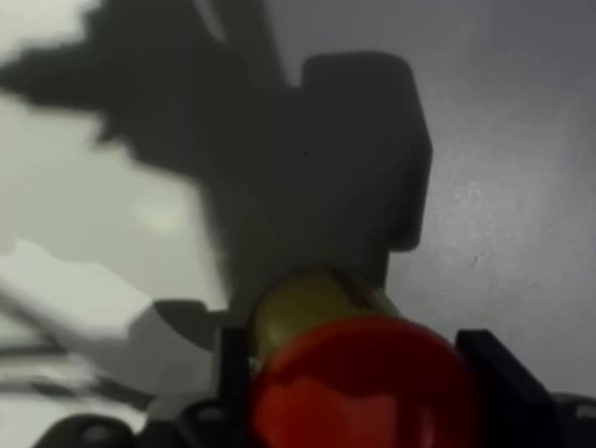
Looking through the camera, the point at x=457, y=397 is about 0.149 m away.
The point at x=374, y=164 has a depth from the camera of 0.193 m.
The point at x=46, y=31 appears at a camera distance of 0.171 m.
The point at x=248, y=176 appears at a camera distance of 0.189 m.
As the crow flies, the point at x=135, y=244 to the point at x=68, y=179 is 0.024 m.
